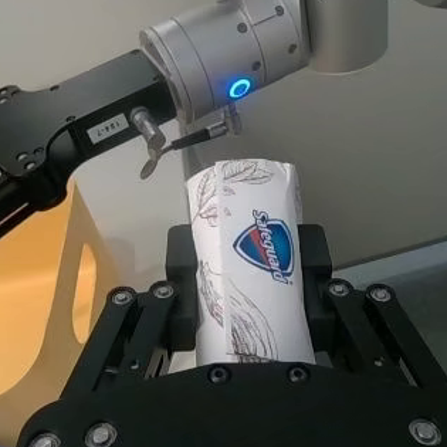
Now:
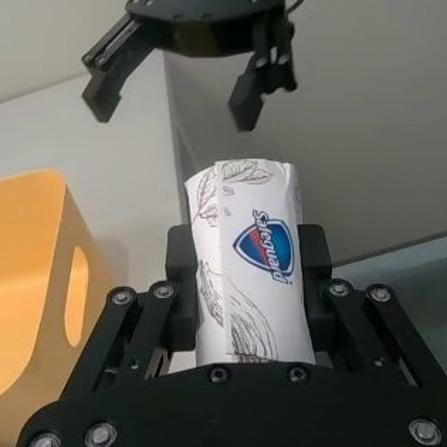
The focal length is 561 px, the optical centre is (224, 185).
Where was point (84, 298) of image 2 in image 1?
[92, 296]
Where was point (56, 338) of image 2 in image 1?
[63, 335]
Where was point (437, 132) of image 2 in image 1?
[445, 135]
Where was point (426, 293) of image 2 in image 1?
[432, 295]
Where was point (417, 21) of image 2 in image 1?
[426, 24]
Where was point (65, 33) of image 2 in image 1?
[75, 33]
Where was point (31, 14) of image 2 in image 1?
[41, 14]
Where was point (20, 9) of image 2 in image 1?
[30, 8]
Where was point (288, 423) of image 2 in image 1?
on the gripper
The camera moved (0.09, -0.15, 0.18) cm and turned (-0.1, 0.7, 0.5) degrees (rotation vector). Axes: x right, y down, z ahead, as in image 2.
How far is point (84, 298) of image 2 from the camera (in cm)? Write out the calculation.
Match in image 1: (92, 296)
Lens distortion: small
Without the rotation = (92, 296) rotated by (0.1, -0.7, -0.5) degrees = (86, 296)
Shift in x = 86 - 84 = 2 px, too small to triangulate
Depth ~ 42.9 cm
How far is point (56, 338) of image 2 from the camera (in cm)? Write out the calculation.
Match in image 1: (63, 335)
Lens distortion: small
Without the rotation = (63, 335) rotated by (0.1, -0.7, -0.5) degrees = (57, 336)
Shift in y = 336 - 338 = -2 px, too small to triangulate
Depth ~ 35.5 cm
